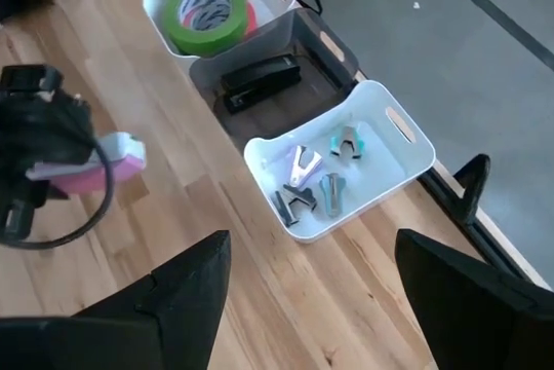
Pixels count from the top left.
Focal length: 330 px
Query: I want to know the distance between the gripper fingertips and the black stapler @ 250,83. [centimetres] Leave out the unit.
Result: 39.8
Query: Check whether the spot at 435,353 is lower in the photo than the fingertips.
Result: yes
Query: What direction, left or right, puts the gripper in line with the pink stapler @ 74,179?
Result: left
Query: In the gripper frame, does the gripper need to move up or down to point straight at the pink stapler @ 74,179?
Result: down
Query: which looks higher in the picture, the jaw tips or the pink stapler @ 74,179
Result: the pink stapler @ 74,179
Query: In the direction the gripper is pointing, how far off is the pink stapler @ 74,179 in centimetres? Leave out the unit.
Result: 23.7
